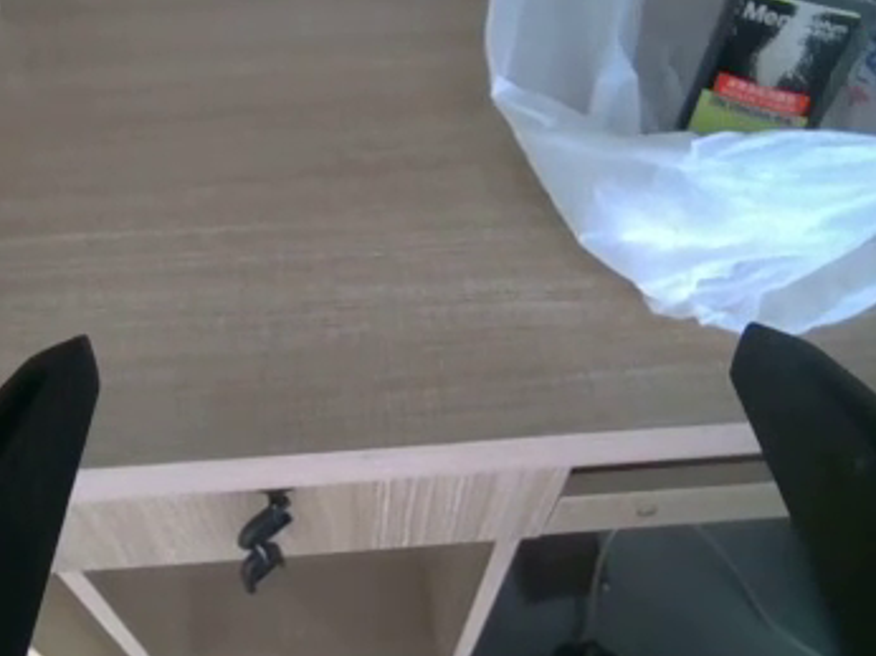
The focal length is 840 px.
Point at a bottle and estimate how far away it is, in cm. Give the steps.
Pixel: (803, 3)
Endpoints: (727, 4), (859, 57)
Size in the image = √((859 − 727)² + (57 − 4)²) = 142 px
Actual size ≈ 6.2 cm
Depth = focal length × actual size ÷ size in the image = 840 × 6.2 ÷ 142 = 36.7 cm
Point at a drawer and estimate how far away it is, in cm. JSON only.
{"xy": [462, 507], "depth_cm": 44.2}
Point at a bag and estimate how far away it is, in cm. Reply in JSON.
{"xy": [758, 226], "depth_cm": 33.5}
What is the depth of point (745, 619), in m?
1.02
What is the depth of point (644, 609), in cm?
102.6
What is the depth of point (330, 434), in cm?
35.0
